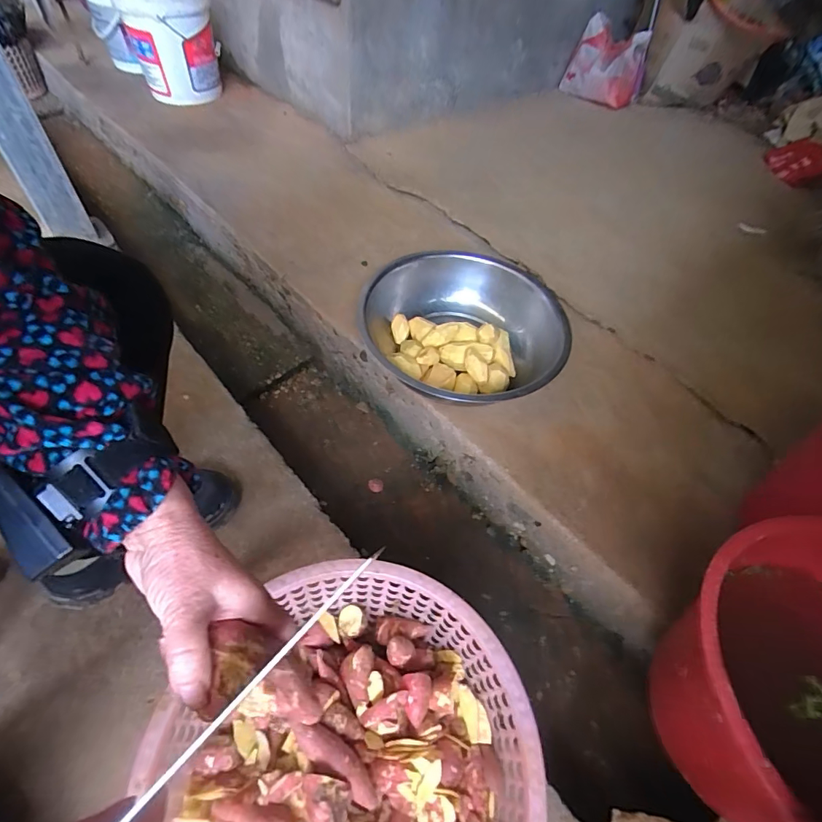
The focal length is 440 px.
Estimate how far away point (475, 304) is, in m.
0.77
